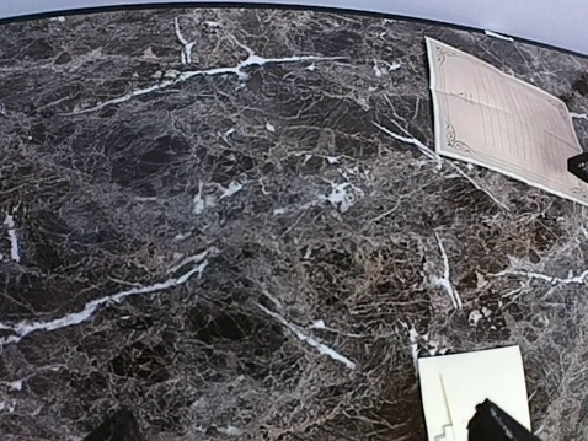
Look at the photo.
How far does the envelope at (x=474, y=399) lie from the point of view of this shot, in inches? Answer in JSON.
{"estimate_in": 12.0}
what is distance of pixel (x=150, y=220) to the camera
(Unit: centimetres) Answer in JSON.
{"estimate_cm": 30.3}
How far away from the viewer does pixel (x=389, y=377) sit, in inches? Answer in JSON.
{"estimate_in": 11.8}
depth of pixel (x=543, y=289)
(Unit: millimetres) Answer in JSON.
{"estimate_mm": 372}
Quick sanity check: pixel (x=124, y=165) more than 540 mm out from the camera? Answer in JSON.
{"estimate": false}
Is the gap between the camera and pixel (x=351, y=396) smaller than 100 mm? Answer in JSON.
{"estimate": false}
